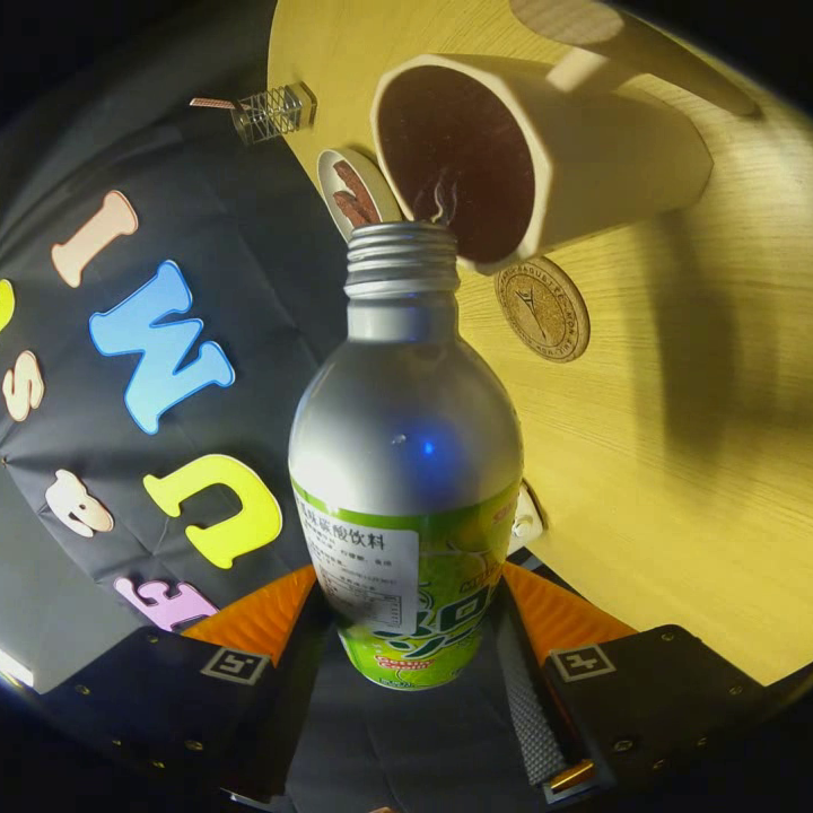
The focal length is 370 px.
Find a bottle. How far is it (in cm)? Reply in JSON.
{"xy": [403, 430], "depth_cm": 7.7}
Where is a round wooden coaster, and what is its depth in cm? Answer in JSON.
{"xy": [539, 297], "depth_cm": 24.2}
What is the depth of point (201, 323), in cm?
64.6
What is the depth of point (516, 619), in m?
0.097
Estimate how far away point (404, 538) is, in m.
0.081
